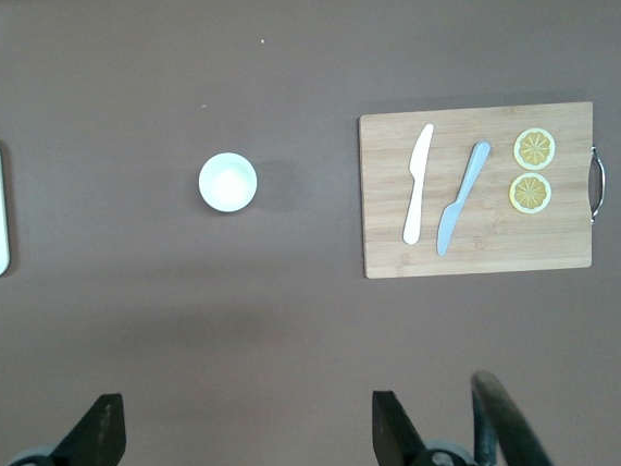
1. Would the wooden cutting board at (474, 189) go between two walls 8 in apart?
No
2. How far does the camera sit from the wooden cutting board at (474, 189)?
610 mm
